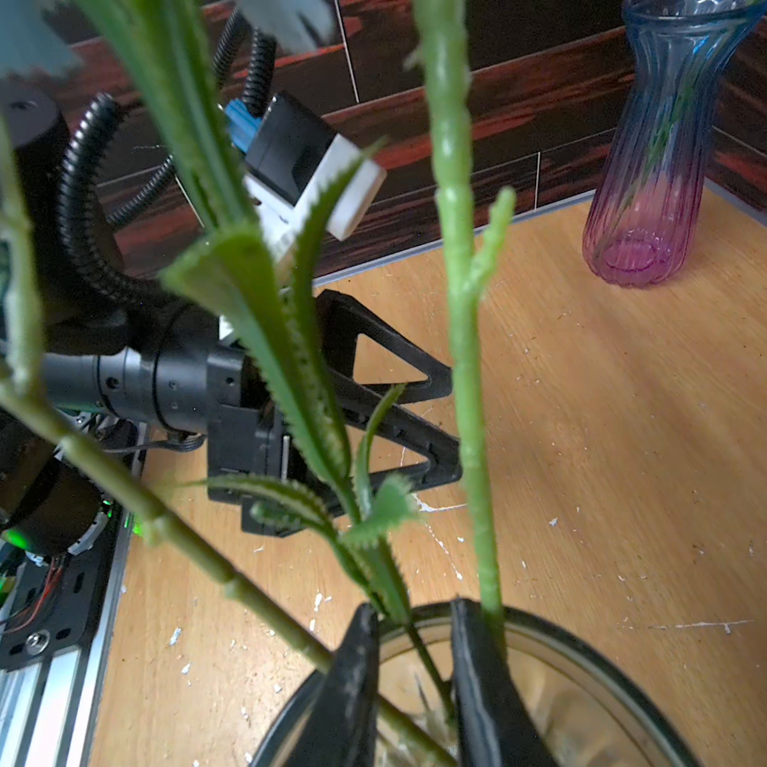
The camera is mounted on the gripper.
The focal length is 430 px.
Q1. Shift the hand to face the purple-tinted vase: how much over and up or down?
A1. 7.9 inches right and 6.2 inches up

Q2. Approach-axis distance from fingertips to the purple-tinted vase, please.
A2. 12.8 inches

